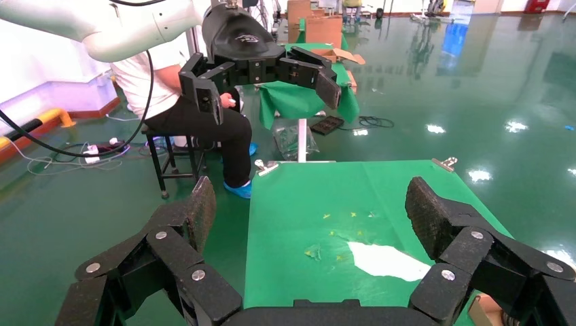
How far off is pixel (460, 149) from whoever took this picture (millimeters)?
2251 mm
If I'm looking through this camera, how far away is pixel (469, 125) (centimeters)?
253.7 cm
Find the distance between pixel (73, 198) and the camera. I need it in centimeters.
174.4 cm
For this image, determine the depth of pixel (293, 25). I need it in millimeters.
3694 mm
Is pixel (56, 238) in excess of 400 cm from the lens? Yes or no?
No
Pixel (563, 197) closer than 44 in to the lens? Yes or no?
No
